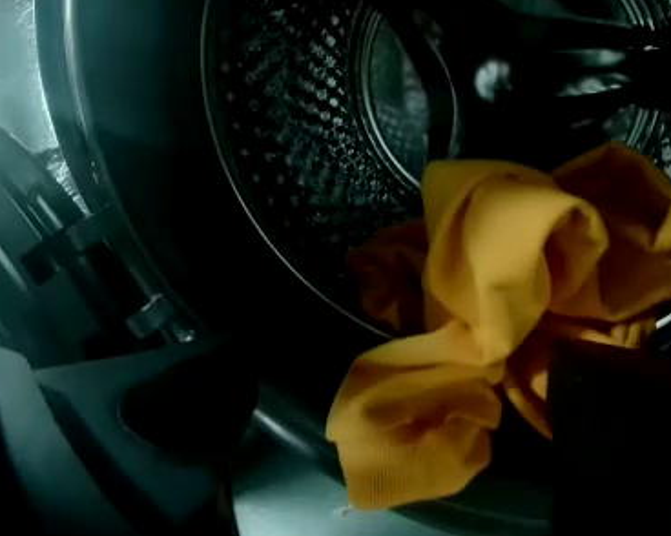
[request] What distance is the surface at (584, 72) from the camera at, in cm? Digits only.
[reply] 21.7
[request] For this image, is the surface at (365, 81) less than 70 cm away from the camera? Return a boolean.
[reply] true
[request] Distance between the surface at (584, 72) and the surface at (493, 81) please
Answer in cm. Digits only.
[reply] 15.0
